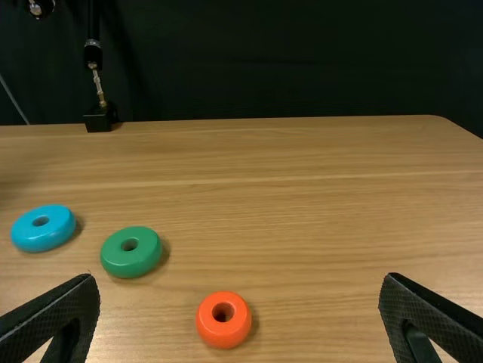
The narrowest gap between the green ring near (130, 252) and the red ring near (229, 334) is 0.069 metres.
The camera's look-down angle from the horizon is 33 degrees.
